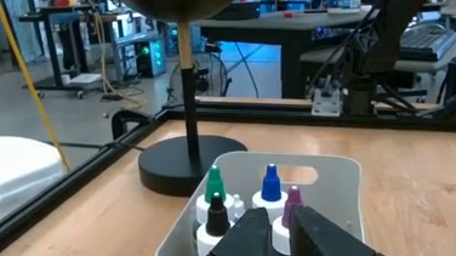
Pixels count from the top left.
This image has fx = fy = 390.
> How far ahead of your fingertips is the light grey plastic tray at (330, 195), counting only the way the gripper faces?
about 25.2 cm
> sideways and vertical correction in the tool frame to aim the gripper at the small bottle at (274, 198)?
right 1.4 cm, down 7.0 cm
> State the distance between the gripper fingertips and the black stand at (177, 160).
about 42.7 cm
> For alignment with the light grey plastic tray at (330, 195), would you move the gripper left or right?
right
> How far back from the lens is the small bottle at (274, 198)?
about 27.1 cm
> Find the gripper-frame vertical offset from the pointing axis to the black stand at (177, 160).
down 14.1 cm
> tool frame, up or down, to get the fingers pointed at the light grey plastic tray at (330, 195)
down
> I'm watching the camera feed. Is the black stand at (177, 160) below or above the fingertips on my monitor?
above
